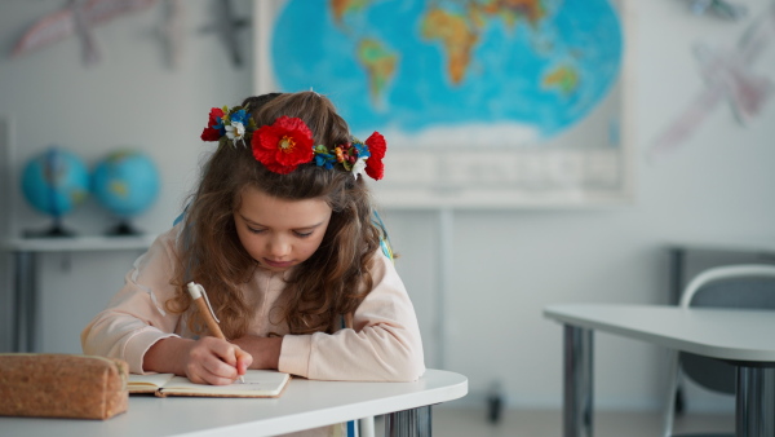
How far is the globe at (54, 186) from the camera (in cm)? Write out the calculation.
Endpoints: (54, 147), (54, 237)
True span ≈ 37.0 cm
Apparent span = 237 - 147 = 90 px
Focal length ≈ 900 px
Depth = focal length * true span / apparent span = 900 * 37.0 / 90 = 370.0 cm
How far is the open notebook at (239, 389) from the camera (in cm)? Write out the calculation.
Endpoints: (127, 384), (287, 384)
True span ≈ 20.2 cm
Apparent span = 287 - 127 = 160 px
Depth = focal length * true span / apparent span = 900 * 20.2 / 160 = 113.6 cm
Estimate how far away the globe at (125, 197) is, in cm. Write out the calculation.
Endpoints: (125, 149), (125, 235)
True span ≈ 35.6 cm
Apparent span = 235 - 149 = 86 px
Depth = focal length * true span / apparent span = 900 * 35.6 / 86 = 372.6 cm
